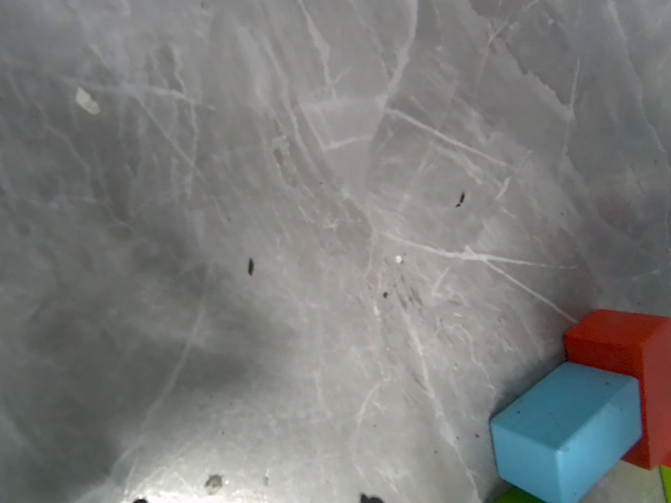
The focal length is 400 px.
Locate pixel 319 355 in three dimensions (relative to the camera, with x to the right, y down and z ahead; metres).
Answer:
(-0.006, 0.033, 0.130)

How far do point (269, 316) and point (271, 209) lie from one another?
0.030 m

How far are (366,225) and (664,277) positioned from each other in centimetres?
21.6

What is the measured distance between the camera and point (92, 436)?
91 millimetres

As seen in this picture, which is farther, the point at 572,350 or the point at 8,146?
the point at 572,350

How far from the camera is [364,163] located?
0.457ft

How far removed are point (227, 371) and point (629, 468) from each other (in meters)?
0.260

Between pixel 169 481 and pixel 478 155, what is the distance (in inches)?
6.08

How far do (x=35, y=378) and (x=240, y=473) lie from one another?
0.064m

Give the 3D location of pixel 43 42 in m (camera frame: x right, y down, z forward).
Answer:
(-0.067, -0.045, 0.086)

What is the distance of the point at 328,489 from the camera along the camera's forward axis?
13.3 cm

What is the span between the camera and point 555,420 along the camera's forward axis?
171 mm

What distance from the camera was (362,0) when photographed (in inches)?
5.42

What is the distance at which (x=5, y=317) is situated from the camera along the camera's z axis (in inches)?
3.17

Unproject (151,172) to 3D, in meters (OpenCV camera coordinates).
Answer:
(-0.048, -0.019, 0.100)

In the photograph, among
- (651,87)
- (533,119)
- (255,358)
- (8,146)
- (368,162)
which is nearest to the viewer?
(8,146)

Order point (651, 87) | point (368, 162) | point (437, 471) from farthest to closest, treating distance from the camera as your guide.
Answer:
point (651, 87)
point (437, 471)
point (368, 162)

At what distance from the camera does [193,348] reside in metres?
0.106

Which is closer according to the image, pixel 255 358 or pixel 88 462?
pixel 88 462

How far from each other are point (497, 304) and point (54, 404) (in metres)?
0.166

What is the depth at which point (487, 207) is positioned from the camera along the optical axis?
175mm

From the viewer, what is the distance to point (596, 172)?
218 mm

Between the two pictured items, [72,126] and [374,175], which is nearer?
[72,126]
